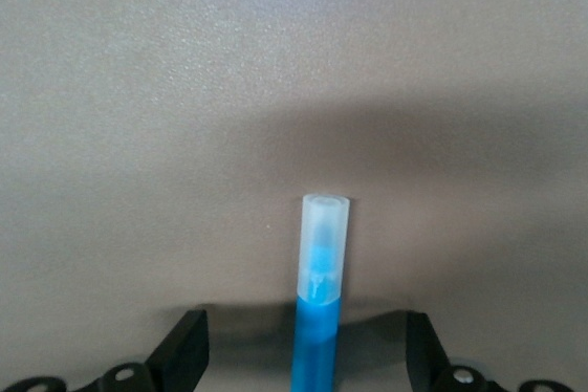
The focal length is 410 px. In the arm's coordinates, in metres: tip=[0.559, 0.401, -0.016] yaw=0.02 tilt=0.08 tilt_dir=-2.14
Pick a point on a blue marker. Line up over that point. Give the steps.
Blue marker: at (317, 336)
Going straight down, the gripper lands at: (311, 327)
Offset right in the image ≈ 0.004 m
Offset up in the image ≈ 0.008 m, after correcting for the viewing angle (in raw pixels, the point is below the landing spot)
Image right, in the arm's axes = (cos(yaw), sin(yaw)) = (cos(0.02), sin(0.02)) = (1.000, 0.020)
Image up, in the arm's axes = (-sin(yaw), cos(yaw)) = (-0.020, 1.000)
Move = offset right × image right + offset up × image up = 0.004 × (1.000, 0.020) + 0.008 × (-0.020, 1.000) = (0.004, 0.008) m
Target = tip + move = (0.559, 0.401) + (0.004, 0.008) = (0.563, 0.409) m
Distance to move = √(0.004² + 0.008²) = 0.009 m
Already lined up (within 0.02 m)? 0.009 < 0.02, so yes
